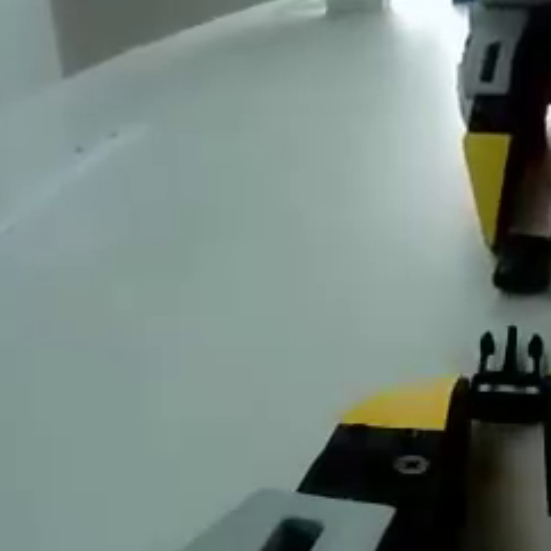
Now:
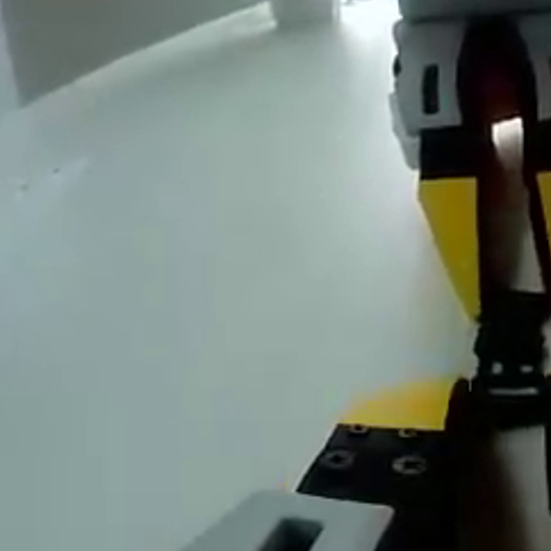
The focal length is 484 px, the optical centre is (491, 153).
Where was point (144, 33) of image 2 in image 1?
[191, 13]
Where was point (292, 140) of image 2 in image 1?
[343, 121]
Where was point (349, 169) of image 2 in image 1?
[397, 150]
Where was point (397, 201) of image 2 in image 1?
[442, 181]
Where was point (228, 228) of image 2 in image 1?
[280, 197]
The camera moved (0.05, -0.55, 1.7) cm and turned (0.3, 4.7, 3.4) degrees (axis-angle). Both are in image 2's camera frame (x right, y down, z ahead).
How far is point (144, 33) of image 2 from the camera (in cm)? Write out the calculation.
Match in image 1: (191, 13)
Lens distortion: too large to triangulate
Depth ≈ 198.8 cm
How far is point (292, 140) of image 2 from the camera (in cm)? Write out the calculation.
Match in image 1: (343, 121)
Lens distortion: too large to triangulate
Depth ≈ 32.2 cm
